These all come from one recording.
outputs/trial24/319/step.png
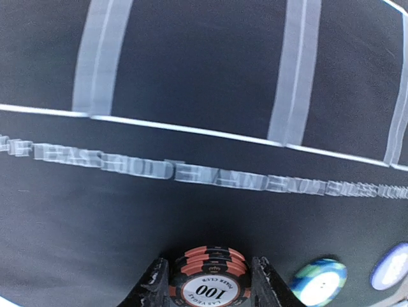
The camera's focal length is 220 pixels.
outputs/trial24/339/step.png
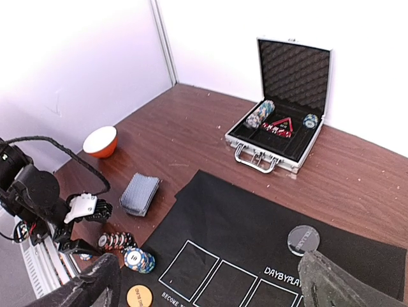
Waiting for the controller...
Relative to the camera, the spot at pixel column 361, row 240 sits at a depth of 12.4 inches.
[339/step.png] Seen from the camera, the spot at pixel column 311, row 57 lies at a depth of 17.7 inches.
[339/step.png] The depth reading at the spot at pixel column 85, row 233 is 17.0 inches.
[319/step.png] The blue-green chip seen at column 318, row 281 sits 4.0 inches from the camera.
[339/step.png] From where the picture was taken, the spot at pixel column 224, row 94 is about 30.6 inches away.
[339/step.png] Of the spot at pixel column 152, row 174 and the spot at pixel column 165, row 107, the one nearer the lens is the spot at pixel column 152, row 174.
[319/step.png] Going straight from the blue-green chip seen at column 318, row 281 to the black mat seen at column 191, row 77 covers 5.1 inches.
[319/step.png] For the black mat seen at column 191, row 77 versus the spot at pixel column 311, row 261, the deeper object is the spot at pixel column 311, row 261.
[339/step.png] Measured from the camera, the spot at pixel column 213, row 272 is 13.3 inches away.
